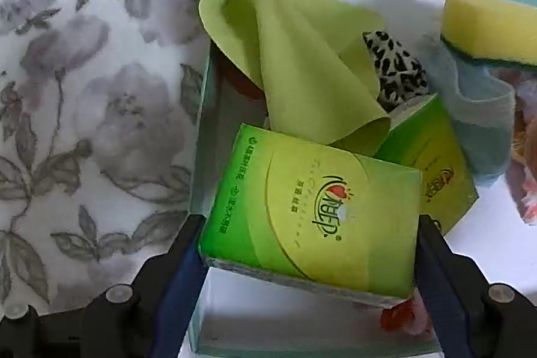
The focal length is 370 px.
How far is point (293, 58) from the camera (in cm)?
14.7
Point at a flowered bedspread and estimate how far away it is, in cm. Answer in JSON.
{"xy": [15, 45], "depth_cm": 19.9}
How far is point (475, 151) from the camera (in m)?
0.169
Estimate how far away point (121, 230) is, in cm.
17.0
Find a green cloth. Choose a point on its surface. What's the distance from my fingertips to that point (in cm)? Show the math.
Where the fingertips would meet: at (305, 222), depth: about 13.1 cm
Green cloth: at (299, 43), depth: about 15.0 cm
Forward = object depth - fingertip depth = 15.0 - 13.1 = 1.9 cm
Right of the fingertips: about -0.3 cm
Down from the fingertips: about -6.9 cm
Straight-line distance = sqrt(forward^2 + right^2 + down^2) = sqrt(1.9^2 + (-0.3)^2 + (-6.9)^2) = 7.2 cm
